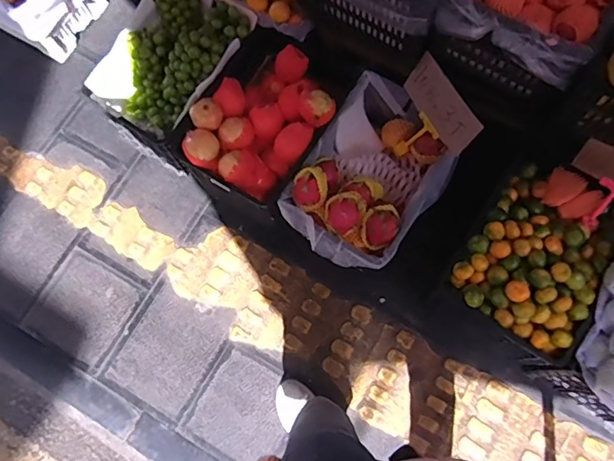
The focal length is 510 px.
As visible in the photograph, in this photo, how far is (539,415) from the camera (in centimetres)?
142.1

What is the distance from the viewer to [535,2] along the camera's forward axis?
111.4 centimetres

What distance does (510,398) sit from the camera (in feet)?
4.71

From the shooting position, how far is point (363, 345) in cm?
148.6

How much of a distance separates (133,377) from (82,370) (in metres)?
0.17

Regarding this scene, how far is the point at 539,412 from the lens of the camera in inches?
56.08

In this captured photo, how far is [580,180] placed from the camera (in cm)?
131.1

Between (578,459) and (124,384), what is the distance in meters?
1.31

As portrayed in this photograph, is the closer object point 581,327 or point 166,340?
point 581,327

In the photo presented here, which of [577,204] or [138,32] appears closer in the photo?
[577,204]

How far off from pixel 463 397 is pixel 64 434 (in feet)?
4.10

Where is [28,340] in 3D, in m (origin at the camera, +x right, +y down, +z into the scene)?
(-0.873, 0.347, 1.584)

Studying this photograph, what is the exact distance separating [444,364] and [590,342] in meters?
0.41

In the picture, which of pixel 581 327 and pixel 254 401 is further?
pixel 254 401

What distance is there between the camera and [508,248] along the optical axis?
123.4 cm

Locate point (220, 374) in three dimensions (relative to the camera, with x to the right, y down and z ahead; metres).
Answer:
(-0.257, 0.430, 1.501)

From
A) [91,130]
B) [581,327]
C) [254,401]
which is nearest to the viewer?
[581,327]

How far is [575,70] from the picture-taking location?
1.06 metres

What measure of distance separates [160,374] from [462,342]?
91.3 cm

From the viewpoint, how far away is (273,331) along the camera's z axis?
4.972ft

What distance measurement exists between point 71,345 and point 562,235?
57.20 inches

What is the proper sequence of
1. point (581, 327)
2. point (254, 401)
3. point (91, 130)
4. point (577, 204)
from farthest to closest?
point (91, 130) → point (254, 401) → point (577, 204) → point (581, 327)

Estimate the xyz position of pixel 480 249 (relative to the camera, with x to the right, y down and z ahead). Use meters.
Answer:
(0.427, 0.047, 1.242)
